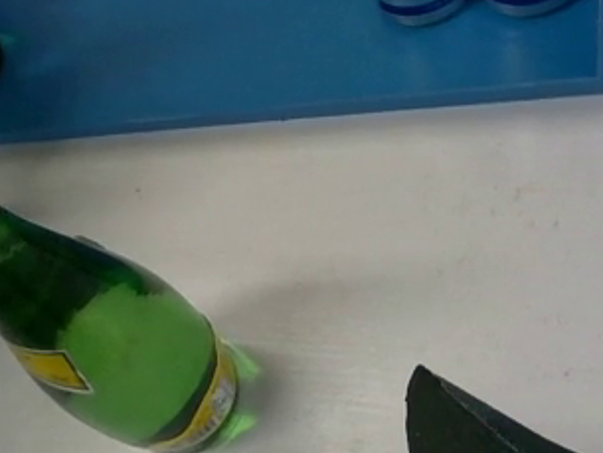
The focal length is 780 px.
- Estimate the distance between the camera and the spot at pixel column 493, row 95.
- roughly 15.6 in
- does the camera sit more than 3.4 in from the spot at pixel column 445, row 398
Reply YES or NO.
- YES
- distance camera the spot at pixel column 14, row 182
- roughly 19.1 in
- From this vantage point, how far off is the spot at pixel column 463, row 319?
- roughly 13.7 in
